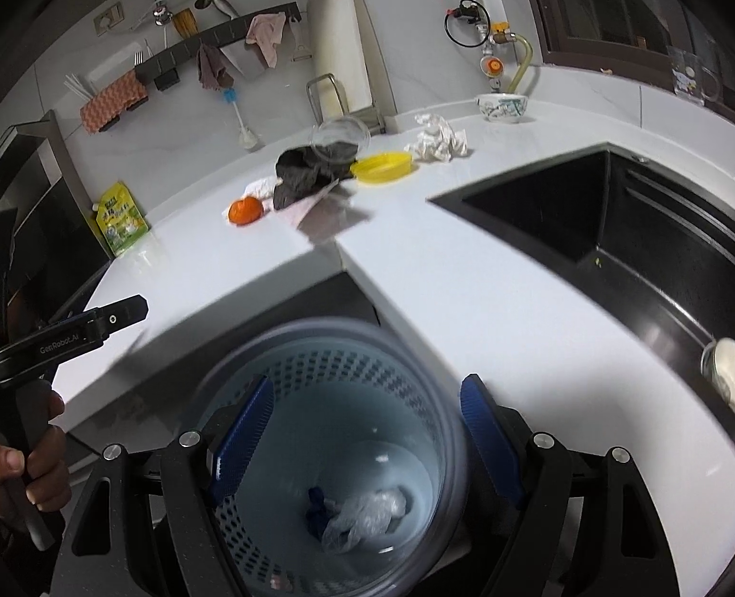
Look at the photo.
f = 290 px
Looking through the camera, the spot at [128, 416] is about 25.5 centimetres away.
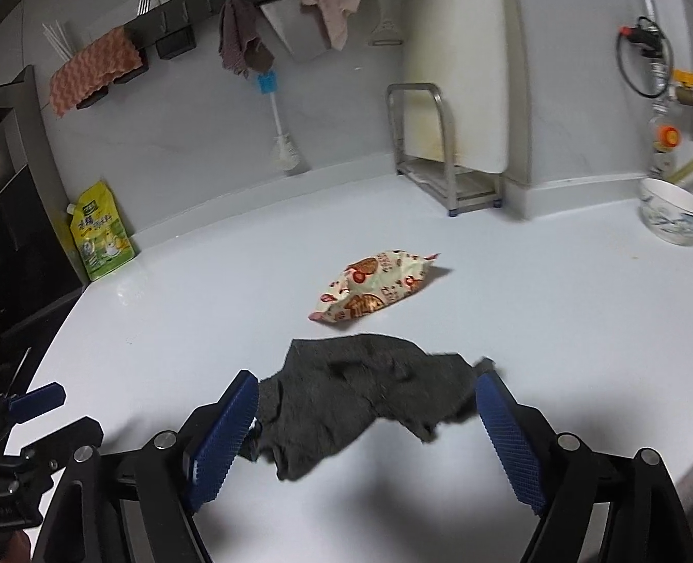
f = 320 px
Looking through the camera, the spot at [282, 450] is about 16.9 centimetres away.
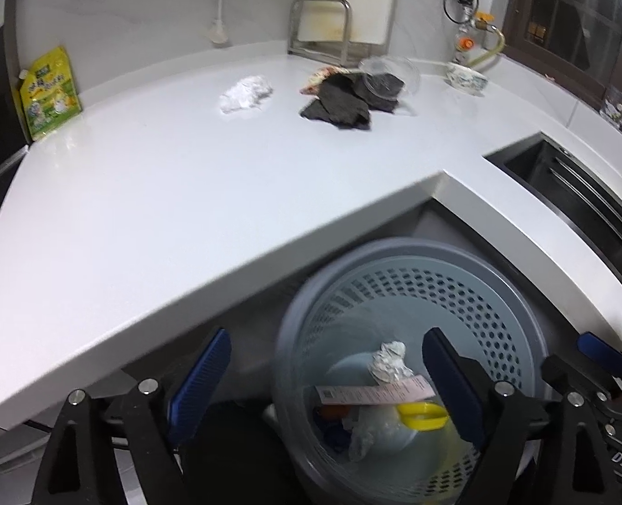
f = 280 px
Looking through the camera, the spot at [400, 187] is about 22.4 centimetres away.
